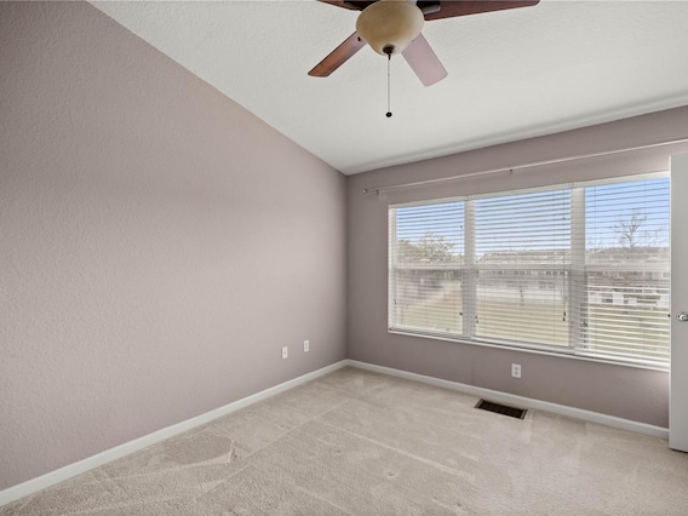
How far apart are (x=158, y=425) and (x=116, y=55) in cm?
263

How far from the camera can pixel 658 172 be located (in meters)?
2.41

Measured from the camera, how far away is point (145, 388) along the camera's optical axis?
2482mm

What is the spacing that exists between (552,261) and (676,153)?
113cm

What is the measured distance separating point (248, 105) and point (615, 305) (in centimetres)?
355

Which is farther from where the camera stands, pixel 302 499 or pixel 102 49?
pixel 102 49

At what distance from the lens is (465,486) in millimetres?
1919

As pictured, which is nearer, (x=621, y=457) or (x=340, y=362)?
(x=621, y=457)

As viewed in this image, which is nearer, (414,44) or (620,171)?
(414,44)

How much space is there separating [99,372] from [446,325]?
2.98 metres

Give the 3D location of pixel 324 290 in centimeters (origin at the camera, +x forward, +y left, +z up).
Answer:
(397, 22, -38)

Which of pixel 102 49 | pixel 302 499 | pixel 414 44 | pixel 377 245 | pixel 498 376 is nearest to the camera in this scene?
pixel 414 44

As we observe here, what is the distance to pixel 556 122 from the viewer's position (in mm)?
2719

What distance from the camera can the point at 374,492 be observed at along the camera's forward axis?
6.22 feet

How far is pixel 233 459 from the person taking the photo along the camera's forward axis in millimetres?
2256

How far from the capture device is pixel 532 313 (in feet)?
9.79

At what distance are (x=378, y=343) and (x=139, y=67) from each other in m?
3.40

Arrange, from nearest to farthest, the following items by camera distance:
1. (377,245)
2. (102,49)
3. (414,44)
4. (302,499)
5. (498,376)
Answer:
(414,44)
(302,499)
(102,49)
(498,376)
(377,245)

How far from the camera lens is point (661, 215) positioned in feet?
7.87

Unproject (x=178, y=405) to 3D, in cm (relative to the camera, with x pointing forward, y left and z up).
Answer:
(265, 127, -114)

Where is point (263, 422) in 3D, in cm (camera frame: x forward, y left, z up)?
(277, 65, -135)

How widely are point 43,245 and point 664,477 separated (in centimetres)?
398

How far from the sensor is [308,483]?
6.54 ft
